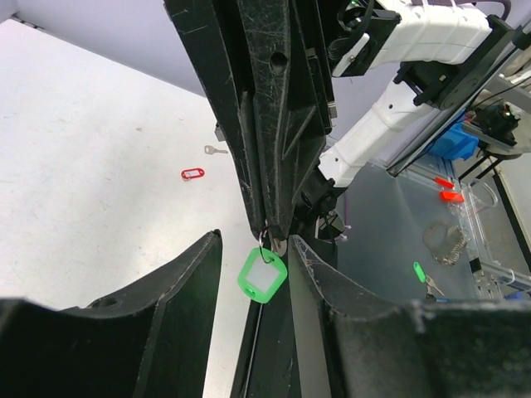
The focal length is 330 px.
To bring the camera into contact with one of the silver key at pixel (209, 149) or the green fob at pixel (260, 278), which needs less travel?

the green fob

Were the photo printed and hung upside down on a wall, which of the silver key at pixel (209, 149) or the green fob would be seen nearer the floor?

the silver key

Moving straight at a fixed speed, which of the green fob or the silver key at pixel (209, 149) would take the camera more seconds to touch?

the silver key

